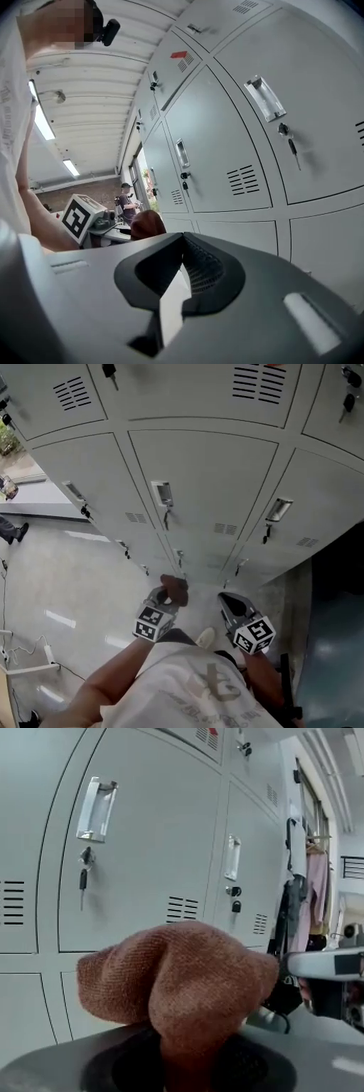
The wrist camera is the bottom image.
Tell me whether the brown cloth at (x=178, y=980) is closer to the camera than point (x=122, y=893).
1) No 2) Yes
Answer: 2)
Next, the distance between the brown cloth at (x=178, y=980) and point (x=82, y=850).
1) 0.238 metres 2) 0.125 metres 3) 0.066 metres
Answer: 1)
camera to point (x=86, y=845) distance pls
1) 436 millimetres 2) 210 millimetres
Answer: 2)
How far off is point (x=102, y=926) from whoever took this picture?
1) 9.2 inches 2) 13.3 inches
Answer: 1)
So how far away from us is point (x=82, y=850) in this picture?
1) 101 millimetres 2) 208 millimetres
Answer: 2)
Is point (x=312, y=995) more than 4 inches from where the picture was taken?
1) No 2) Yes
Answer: 2)
